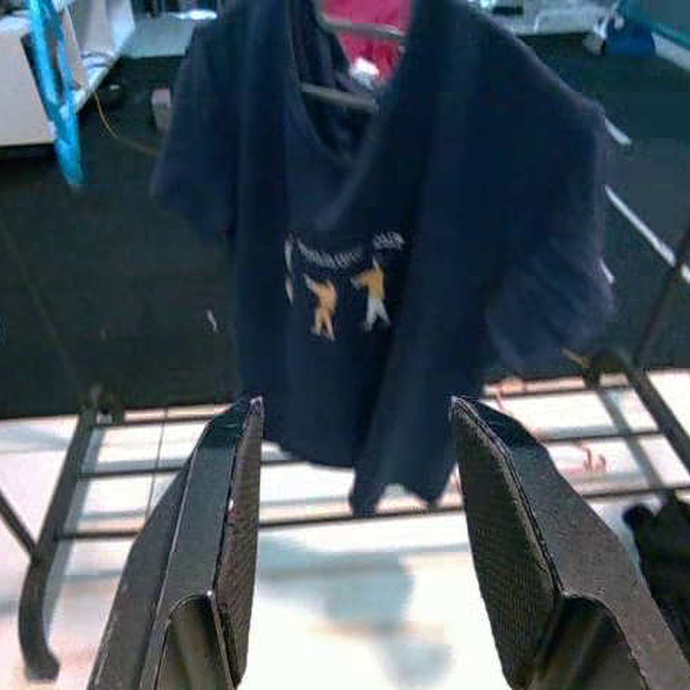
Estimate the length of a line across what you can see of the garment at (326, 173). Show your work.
Real size ≈ 37.7 cm
Endpoints: (191, 45), (528, 364)
Size in the image = √((528 − 191)² + (364 − 45)²) = 464 px
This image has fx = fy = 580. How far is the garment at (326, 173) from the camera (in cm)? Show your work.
Depth = focal length × real size ÷ size in the image = 580 × 37.7 ÷ 464 = 47.1 cm
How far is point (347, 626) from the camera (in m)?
0.878
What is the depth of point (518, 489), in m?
0.081
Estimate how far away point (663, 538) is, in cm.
86.2
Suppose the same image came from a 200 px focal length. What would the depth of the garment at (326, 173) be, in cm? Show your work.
Depth = focal length × real size ÷ size in the image = 200 × 37.7 ÷ 464 = 16.3 cm
